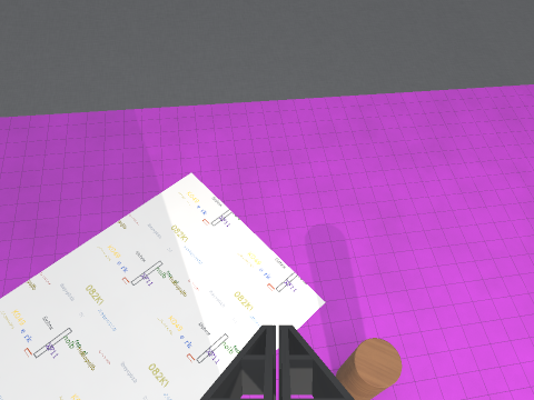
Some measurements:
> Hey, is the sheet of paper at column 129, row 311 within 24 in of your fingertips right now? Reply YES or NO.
YES
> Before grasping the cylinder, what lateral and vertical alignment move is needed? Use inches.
2.8 in to the right / 5.6 in down
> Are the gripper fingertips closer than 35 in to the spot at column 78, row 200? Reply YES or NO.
YES
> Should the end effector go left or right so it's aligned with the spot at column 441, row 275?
right
